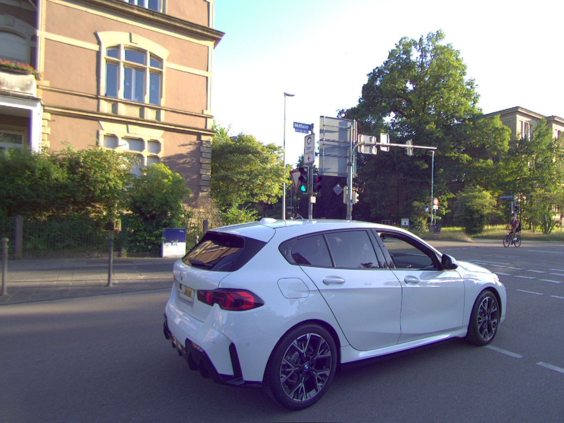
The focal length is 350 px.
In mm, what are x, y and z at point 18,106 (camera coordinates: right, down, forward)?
(-10700, -4103, 14890)

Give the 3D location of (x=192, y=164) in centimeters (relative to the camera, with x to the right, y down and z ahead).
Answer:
(-461, -235, 1834)

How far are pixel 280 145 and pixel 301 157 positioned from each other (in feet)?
28.8

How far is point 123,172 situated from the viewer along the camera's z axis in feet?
47.8

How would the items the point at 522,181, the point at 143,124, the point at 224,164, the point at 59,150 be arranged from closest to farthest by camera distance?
the point at 59,150, the point at 143,124, the point at 224,164, the point at 522,181

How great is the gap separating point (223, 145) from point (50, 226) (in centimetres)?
912

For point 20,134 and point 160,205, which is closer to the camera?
point 160,205

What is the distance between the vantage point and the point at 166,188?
1244 cm

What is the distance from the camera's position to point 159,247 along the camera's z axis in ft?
43.0

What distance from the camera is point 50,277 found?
8.38 meters

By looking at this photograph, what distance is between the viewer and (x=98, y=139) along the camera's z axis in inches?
642

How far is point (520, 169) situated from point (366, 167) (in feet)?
54.4

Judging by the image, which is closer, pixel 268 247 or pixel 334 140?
pixel 268 247

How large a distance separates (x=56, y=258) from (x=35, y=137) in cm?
660

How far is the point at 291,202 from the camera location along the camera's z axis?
7586cm

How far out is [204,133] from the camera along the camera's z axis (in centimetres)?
1856

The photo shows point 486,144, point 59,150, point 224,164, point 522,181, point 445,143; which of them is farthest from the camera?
point 486,144

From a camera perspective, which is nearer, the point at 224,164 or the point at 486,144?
the point at 224,164

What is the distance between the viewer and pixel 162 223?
1323cm

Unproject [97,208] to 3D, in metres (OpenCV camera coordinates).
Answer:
(-7.88, -0.12, 15.40)

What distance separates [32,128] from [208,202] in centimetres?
737

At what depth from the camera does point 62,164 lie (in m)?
12.4

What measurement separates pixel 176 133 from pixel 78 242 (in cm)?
725
